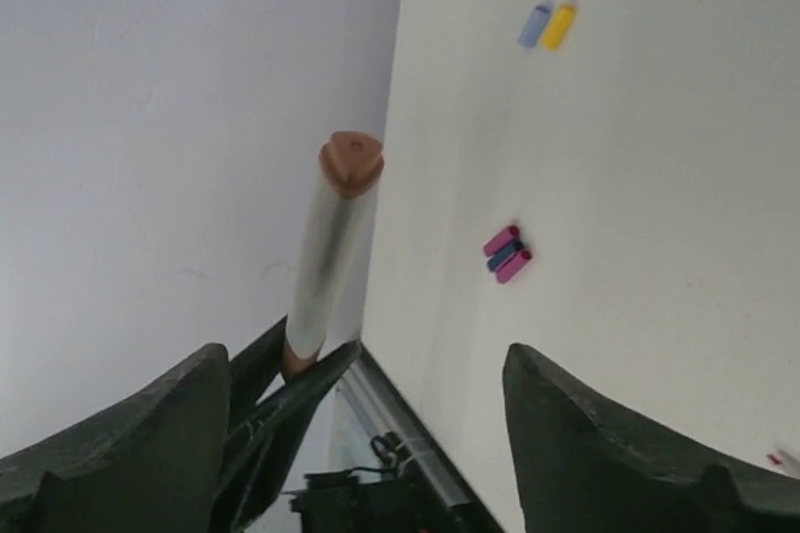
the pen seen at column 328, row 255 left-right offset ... left by 10 millimetres
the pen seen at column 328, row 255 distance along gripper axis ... 21 millimetres
